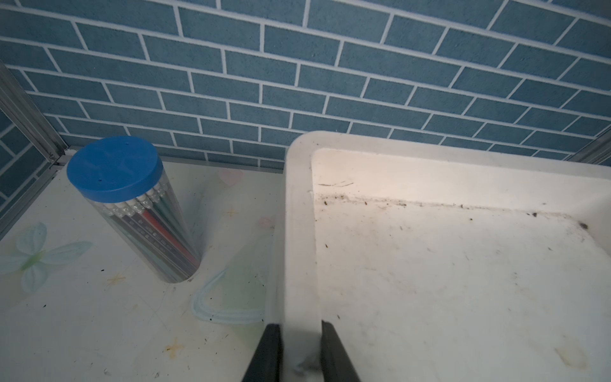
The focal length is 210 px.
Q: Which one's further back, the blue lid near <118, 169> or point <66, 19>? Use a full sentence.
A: In terms of distance to the camera, between the blue lid near <118, 169> and point <66, 19> the larger belongs to point <66, 19>.
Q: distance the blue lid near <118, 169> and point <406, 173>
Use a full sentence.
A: The estimated distance from point <406, 173> to the blue lid near <118, 169> is 23.6 centimeters.
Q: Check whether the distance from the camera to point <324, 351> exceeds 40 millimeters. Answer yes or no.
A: Yes.
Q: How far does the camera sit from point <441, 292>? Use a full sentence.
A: Point <441, 292> is at a depth of 12.3 centimeters.
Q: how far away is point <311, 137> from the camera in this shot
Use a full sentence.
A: Measured from the camera, point <311, 137> is 13.6 centimeters away.
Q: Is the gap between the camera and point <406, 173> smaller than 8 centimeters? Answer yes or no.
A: No.
